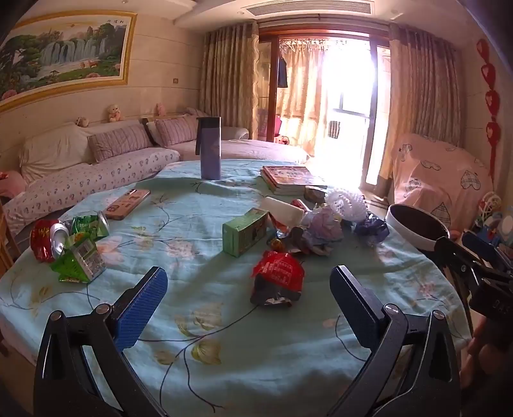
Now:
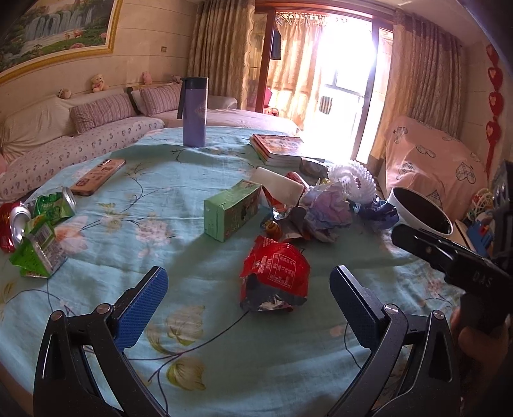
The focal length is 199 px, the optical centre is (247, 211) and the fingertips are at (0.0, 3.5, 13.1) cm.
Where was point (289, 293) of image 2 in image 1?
[286, 289]
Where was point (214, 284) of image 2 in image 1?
[230, 287]
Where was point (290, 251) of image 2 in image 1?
[288, 258]
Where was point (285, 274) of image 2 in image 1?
[283, 274]
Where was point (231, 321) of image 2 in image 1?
[243, 313]
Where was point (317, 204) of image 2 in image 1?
[312, 224]
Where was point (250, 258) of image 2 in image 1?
[258, 265]
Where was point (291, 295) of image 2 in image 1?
[288, 291]
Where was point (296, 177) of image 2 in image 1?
[299, 203]
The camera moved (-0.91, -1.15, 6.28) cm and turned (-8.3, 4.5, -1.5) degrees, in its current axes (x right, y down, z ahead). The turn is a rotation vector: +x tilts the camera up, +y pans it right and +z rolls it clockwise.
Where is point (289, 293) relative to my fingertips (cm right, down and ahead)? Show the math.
Match in image 1: (286, 289)
Lens distortion: small
Without the rotation = (286, 289) rotated by (8.3, -4.5, 1.5) degrees = (267, 257)
Disparity in y = 257 - 293 = -36 px
Pixels from centre = 257 - 211 = 46 px
Depth = (focal length × move down - pixels from centre × move ahead) / disparity = (199 × (-1.15) - 46 × 6.28) / (-36) = (-228.85 - 288.88) / (-36) = -517.73 / (-36) = 14.4 cm
Right of the camera ≈ 3.3 cm
Down from the camera ≈ 6.5 cm
Offset = (right, down, depth) - fingertips = (3.3, 6.5, 14.4) - (0.0, 3.5, 13.1) = (3.3, 3.0, 1.3) cm
Would the fingertips close on that exact spot? no
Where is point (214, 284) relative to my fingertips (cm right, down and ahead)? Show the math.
Match in image 1: (230, 287)
Lens distortion: small
Without the rotation = (230, 287) rotated by (8.3, -4.5, 1.5) degrees = (214, 255)
Disparity in y = 255 - 284 = -29 px
Pixels from centre = 255 - 211 = 44 px
Depth = (focal length × move down - pixels from centre × move ahead) / disparity = (199 × (-1.15) - 44 × 6.28) / (-29) = (-228.85 - 276.32) / (-29) = -505.17 / (-29) = 17.4 cm
Right of the camera ≈ -3.0 cm
Down from the camera ≈ 6.8 cm
Offset = (right, down, depth) - fingertips = (-3.0, 6.8, 17.4) - (0.0, 3.5, 13.1) = (-3.0, 3.3, 4.3) cm
Would the fingertips close on that exact spot? no
